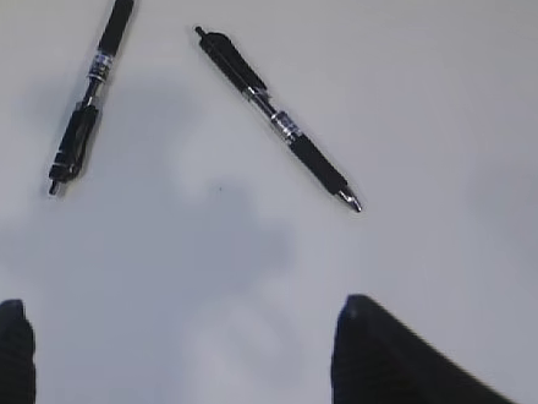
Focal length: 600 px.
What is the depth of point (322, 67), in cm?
36.4
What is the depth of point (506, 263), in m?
0.331
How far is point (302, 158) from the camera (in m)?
0.345
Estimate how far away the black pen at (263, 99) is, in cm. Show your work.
True size ~ 13.9 cm
Endpoints: (207, 33), (359, 212)
Size in pixels = sqrt((359 - 207)**2 + (212 - 33)**2) = 235 px
Distance = focal length * true size / size in pixels = 600 * 13.9 / 235 = 35.5 cm
